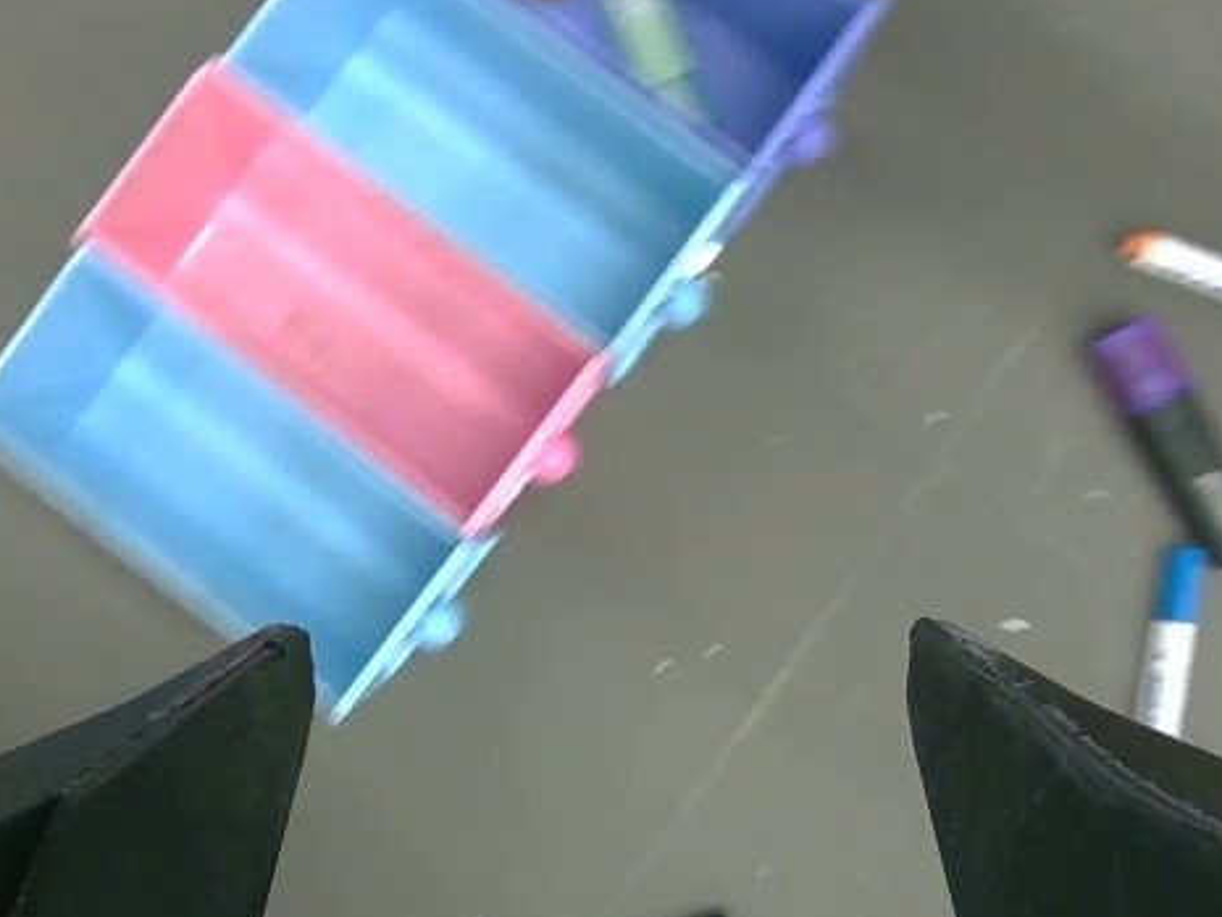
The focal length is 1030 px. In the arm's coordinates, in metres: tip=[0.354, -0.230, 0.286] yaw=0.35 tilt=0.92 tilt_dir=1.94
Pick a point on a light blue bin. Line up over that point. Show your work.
Light blue bin: pixel (130, 421)
Going straight down, the gripper lands at: (626, 594)
Offset right in the image ≈ -0.201 m
Offset up in the image ≈ 0.070 m
Image right, in the arm's axes = (cos(yaw), sin(yaw)) = (cos(0.35), sin(0.35)) = (0.939, 0.343)
Image up, in the arm's axes = (-sin(yaw), cos(yaw)) = (-0.343, 0.939)
Move = offset right × image right + offset up × image up = -0.201 × (0.939, 0.343) + 0.070 × (-0.343, 0.939) = (-0.213, -0.003) m
Target = tip + move = (0.354, -0.230) + (-0.213, -0.003) = (0.141, -0.233) m
Length of the move = √((-0.213)² + (-0.003)²) = 0.213 m
Lined up to begin with (within 0.02 m)? 0.213 ≥ 0.02, so no
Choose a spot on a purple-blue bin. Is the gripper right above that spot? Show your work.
Purple-blue bin: pixel (779, 17)
Going straight down, the gripper lands at: (626, 594)
Offset right in the image ≈ 0.058 m
Offset up in the image ≈ 0.214 m
Image right, in the arm's axes = (cos(yaw), sin(yaw)) = (cos(0.35), sin(0.35)) = (0.939, 0.343)
Image up, in the arm's axes = (-sin(yaw), cos(yaw)) = (-0.343, 0.939)
Move = offset right × image right + offset up × image up = 0.058 × (0.939, 0.343) + 0.214 × (-0.343, 0.939) = (-0.019, 0.221) m
Target = tip + move = (0.354, -0.230) + (-0.019, 0.221) = (0.335, -0.009) m
Length of the move = √((-0.019)² + 0.221²) = 0.222 m
Lined up (within 0.02 m)? 0.222 ≥ 0.02, so no
